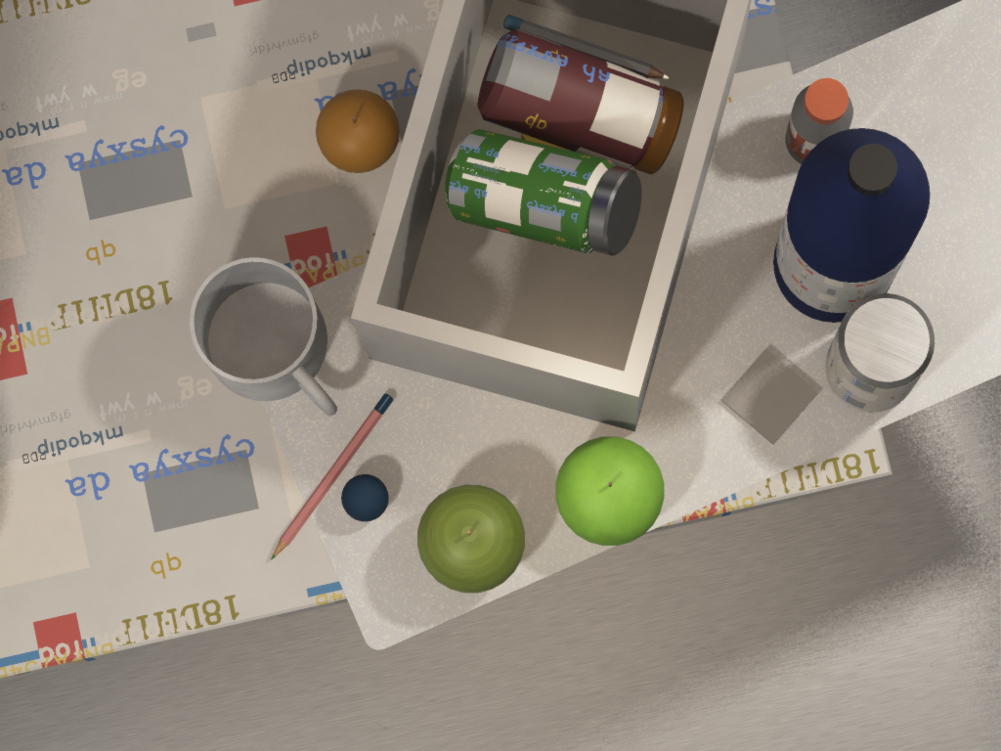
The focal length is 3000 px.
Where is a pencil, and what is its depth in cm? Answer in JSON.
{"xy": [585, 47], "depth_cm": 208.1}
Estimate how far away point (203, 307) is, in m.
2.136
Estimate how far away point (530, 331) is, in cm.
217.8
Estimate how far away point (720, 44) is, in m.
2.035
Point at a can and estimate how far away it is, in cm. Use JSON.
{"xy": [879, 352], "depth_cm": 204.7}
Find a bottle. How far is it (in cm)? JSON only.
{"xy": [817, 116], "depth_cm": 207.8}
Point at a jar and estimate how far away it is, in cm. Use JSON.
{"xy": [580, 102], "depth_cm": 204.8}
